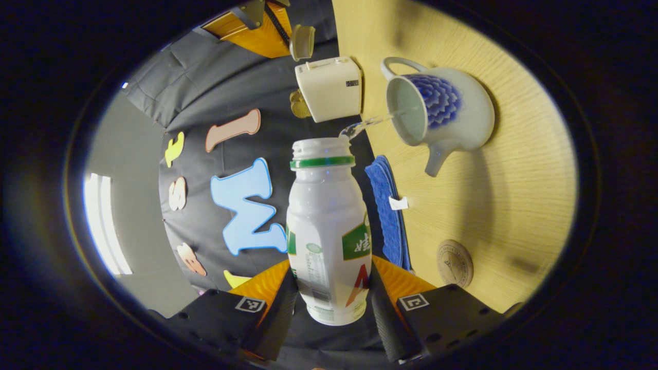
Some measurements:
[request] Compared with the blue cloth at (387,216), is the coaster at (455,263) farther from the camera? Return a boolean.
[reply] False
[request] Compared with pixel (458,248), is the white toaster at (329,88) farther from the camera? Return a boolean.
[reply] True
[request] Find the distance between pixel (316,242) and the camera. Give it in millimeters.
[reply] Roughly 90 mm.
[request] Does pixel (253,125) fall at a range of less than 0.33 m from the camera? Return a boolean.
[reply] False
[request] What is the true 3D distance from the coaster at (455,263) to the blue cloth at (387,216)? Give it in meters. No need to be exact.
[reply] Roughly 0.26 m.
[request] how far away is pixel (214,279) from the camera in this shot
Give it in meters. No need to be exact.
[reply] Roughly 0.60 m.
